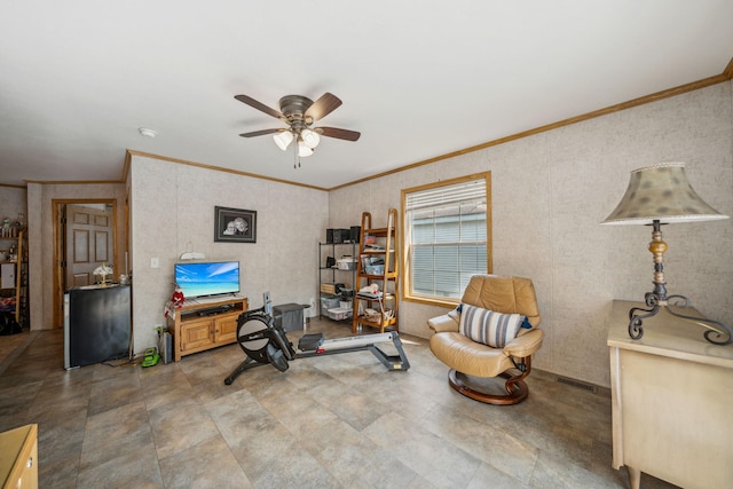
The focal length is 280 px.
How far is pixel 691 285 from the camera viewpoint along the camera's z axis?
2.11 meters

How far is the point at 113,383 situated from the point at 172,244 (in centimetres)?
162

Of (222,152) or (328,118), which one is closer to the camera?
(328,118)

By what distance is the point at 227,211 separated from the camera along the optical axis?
4066 mm

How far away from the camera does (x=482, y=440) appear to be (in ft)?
6.01

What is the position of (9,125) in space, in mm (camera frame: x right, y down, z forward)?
(-3317, -1108, 2559)

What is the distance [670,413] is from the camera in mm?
1326

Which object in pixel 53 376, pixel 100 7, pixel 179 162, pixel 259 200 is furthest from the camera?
pixel 259 200

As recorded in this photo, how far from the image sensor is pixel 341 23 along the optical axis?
148 centimetres

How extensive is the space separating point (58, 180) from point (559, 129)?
23.7 ft

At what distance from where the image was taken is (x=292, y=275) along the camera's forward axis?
483 centimetres

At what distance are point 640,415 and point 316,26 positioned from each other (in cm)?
263

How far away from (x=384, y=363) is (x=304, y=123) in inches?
95.0

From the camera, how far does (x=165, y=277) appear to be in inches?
138

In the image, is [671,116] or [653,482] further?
[671,116]

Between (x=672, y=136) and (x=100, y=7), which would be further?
(x=672, y=136)

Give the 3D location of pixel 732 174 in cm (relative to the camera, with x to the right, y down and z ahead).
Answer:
(262, -50, 197)

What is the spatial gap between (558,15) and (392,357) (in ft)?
9.80

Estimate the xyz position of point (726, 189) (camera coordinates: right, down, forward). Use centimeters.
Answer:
(260, -40, 199)

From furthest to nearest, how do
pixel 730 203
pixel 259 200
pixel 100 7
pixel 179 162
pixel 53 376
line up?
pixel 259 200, pixel 179 162, pixel 53 376, pixel 730 203, pixel 100 7

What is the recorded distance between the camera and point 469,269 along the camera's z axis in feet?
11.4

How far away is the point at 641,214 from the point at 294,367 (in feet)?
9.96

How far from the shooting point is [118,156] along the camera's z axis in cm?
347
